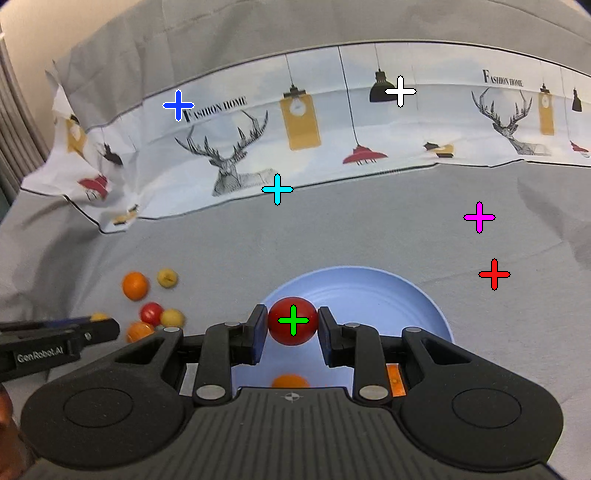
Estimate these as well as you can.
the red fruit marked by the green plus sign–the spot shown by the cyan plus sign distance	337 millimeters.
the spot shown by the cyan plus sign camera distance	443 millimeters.
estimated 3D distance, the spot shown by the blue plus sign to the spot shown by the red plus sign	589 millimeters.
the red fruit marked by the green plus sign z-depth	132 millimeters.
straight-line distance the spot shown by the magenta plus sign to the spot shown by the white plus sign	292 millimeters.
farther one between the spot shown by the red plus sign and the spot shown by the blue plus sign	The spot shown by the blue plus sign.
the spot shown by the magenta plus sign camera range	319 millimeters.
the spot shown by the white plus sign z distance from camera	442 millimeters.
